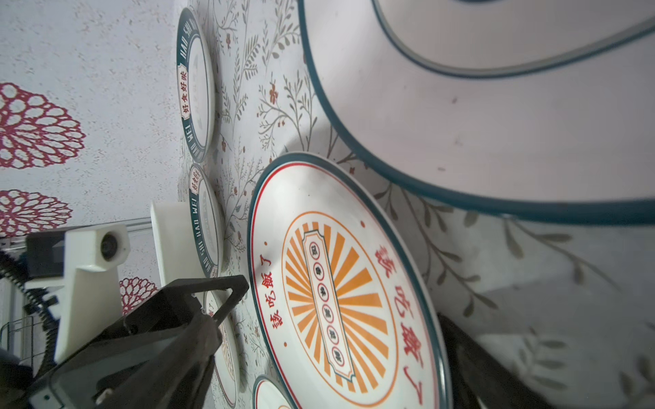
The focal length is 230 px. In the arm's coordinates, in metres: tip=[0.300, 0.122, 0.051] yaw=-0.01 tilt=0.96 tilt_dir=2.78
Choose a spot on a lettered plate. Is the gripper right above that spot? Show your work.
Lettered plate: pixel (351, 330)
Spot straight below the gripper: (373, 300)
Error right in the picture ≈ -0.015 m
Error up in the picture ≈ -0.025 m
Picture right, in the arm's axes = (cos(yaw), sin(yaw)) = (cos(-0.01), sin(-0.01)) = (1.000, -0.010)
Picture up, in the arm's axes = (-sin(yaw), cos(yaw)) = (0.010, 1.000)
Move = error right · picture right + error up · picture up = -0.015 · (1.000, -0.010) + (-0.025) · (0.010, 1.000) = (-0.015, -0.025) m
Target = tip + move = (0.300, 0.122) + (-0.015, -0.025) = (0.285, 0.097) m
Length of the move = √((-0.015)² + (-0.025)²) = 0.029 m
Lined up (within 0.02 m)? 0.029 ≥ 0.02, so no
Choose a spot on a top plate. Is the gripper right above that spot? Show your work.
Top plate: pixel (537, 147)
Spot straight below the gripper: (373, 300)
Error right in the picture ≈ 0.053 m
Error up in the picture ≈ 0.069 m
Picture right, in the arm's axes = (cos(yaw), sin(yaw)) = (cos(-0.01), sin(-0.01)) = (1.000, -0.010)
Picture up, in the arm's axes = (-sin(yaw), cos(yaw)) = (0.010, 1.000)
Move = error right · picture right + error up · picture up = 0.053 · (1.000, -0.010) + 0.069 · (0.010, 1.000) = (0.054, 0.068) m
Target = tip + move = (0.300, 0.122) + (0.054, 0.068) = (0.354, 0.190) m
Length of the move = √(0.054² + 0.068²) = 0.087 m
Lined up (within 0.02 m)? 0.087 ≥ 0.02, so no
